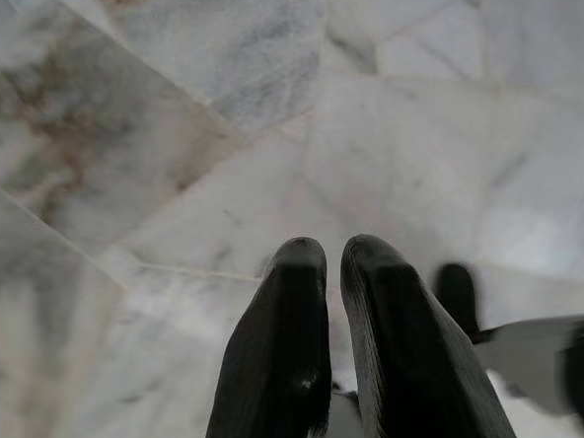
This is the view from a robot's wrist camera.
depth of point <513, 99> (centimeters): 72
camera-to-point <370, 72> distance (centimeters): 72
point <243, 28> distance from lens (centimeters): 73
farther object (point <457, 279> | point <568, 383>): point <457, 279>
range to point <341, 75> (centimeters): 72
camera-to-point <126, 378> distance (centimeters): 66
